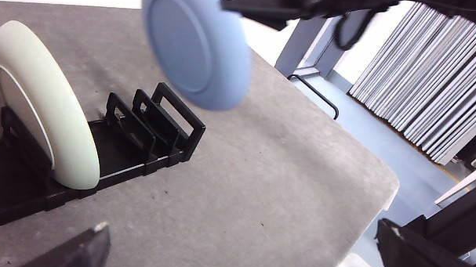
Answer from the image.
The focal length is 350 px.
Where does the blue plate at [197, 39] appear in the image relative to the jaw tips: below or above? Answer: In the image, the blue plate at [197, 39] is above the jaw tips.
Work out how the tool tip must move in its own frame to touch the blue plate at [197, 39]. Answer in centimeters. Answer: Shift 5.5 cm left, 4.3 cm up and 31.9 cm forward.
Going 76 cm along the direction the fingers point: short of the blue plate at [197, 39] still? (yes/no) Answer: No
